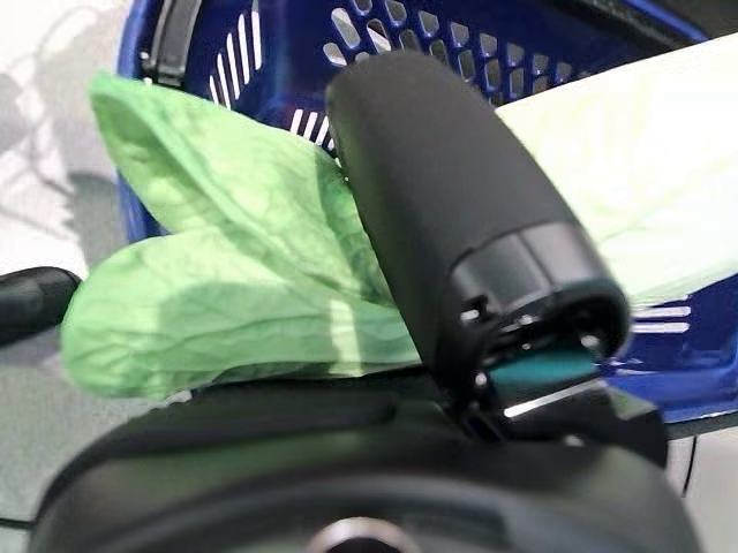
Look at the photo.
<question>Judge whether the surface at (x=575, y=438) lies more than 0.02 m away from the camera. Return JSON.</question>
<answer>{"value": true}</answer>
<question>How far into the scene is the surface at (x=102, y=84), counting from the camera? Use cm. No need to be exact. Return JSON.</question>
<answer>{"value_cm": 8}</answer>
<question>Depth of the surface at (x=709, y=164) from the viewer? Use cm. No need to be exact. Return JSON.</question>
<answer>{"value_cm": 9}</answer>
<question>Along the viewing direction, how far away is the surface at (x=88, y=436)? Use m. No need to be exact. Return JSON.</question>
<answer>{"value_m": 0.37}</answer>
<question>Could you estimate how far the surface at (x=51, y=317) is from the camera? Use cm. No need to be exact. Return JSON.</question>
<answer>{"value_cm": 36}</answer>
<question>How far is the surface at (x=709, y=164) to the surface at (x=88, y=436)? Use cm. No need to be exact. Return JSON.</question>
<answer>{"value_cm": 52}</answer>
